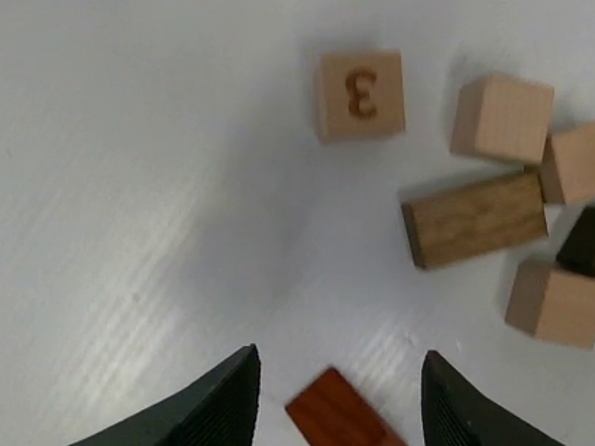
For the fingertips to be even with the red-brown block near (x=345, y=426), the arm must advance 2.8 cm.
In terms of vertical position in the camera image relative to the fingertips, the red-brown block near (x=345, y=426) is further down.
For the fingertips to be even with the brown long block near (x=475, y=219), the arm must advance 9.7 cm.
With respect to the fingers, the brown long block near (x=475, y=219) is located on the right.
